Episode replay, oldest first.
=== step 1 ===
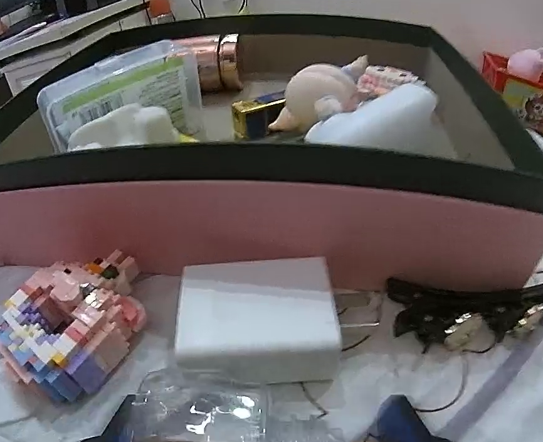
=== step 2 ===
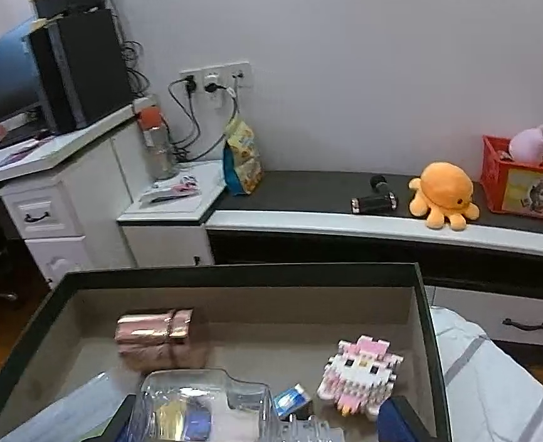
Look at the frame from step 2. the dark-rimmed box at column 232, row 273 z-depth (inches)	10.6
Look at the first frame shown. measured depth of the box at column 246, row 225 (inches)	5.1
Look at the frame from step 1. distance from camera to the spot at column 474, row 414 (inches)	4.0
